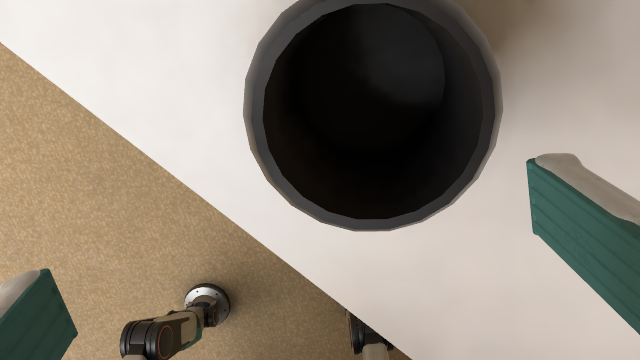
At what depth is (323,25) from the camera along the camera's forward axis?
273 millimetres

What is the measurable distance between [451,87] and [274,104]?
0.086 meters

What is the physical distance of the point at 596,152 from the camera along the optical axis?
0.303 meters

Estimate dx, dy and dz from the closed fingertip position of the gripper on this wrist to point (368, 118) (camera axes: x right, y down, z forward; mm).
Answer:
(32, -52, 114)

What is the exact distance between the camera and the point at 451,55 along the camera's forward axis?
233 millimetres

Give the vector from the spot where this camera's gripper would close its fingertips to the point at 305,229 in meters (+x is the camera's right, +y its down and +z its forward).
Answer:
(-0.001, 0.008, 0.156)

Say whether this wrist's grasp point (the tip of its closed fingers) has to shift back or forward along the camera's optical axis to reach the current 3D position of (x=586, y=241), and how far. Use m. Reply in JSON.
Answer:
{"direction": "back", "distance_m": 0.035}

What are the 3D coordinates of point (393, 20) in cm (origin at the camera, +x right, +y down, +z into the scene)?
(3.5, -7.7, 27.0)

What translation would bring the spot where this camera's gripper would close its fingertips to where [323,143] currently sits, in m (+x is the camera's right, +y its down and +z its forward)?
(0.010, -0.039, 0.117)

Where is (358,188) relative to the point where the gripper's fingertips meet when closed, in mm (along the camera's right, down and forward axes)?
(24, -17, 69)

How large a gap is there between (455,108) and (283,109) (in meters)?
0.074

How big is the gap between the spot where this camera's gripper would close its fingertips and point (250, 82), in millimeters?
63

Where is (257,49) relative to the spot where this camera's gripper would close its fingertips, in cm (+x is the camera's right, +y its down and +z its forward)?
(-1.4, -6.7, 2.7)

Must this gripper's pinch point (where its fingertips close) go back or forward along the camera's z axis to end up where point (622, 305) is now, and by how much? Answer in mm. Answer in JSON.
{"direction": "back", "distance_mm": 46}

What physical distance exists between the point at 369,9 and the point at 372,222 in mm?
116

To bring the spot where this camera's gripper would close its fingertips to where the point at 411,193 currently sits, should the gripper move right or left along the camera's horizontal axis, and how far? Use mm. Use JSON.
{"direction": "right", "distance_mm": 44}

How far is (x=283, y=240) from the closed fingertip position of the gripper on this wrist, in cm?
16.0

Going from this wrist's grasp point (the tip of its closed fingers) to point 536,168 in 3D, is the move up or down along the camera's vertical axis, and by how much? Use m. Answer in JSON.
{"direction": "up", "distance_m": 0.024}

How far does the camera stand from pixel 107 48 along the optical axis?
0.304 m

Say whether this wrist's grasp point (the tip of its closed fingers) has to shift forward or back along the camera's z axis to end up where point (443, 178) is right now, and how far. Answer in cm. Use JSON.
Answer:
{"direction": "forward", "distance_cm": 4.0}
